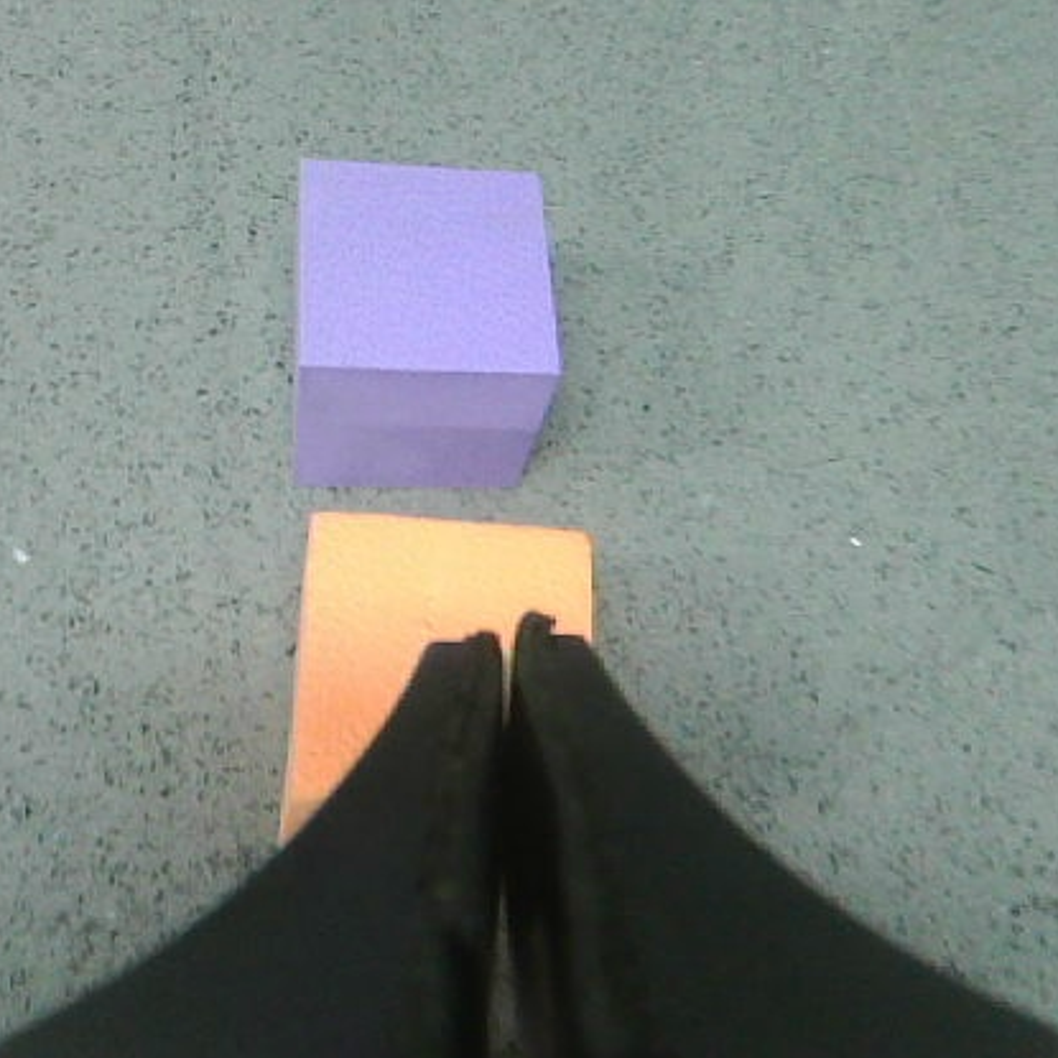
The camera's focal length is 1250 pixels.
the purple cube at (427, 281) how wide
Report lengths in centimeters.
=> Approximately 6.0 cm
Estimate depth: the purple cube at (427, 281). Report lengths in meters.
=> Approximately 0.298 m
